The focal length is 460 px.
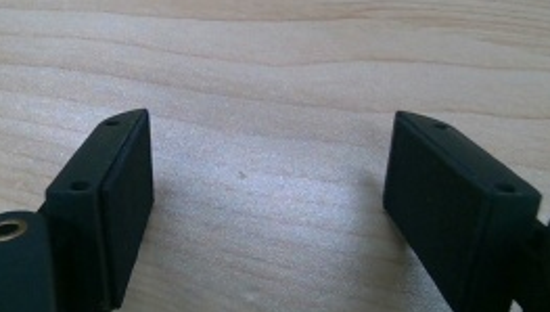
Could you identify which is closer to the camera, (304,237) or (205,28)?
(304,237)

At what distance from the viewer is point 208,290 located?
98mm

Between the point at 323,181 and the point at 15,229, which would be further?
the point at 323,181

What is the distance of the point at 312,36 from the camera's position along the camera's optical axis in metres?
0.130

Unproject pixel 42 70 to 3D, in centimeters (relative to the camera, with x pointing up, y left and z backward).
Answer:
(2.3, 6.3, -11.8)

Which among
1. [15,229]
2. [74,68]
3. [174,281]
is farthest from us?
[74,68]

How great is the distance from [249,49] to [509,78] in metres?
0.071

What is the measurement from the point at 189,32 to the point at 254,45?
0.019 metres

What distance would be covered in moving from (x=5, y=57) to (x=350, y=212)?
101mm

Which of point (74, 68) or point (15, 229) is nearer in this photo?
point (15, 229)

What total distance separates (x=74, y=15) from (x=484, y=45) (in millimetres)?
119

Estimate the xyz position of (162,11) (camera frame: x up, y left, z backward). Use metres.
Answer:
(0.043, 0.033, -0.129)

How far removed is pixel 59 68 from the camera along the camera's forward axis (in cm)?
11.8

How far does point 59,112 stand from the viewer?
11.2 centimetres

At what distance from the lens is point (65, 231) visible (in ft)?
0.208

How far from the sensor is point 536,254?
67mm

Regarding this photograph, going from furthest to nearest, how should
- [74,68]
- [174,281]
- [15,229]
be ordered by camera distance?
1. [74,68]
2. [174,281]
3. [15,229]

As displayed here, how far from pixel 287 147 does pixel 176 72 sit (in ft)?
0.120

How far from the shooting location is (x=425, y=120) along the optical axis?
0.090 metres

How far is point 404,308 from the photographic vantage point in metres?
0.100

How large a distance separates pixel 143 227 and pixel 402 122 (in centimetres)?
5.5

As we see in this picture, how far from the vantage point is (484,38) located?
13.4 cm

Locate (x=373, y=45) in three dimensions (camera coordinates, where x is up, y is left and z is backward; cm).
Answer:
(3.1, -2.7, -13.0)
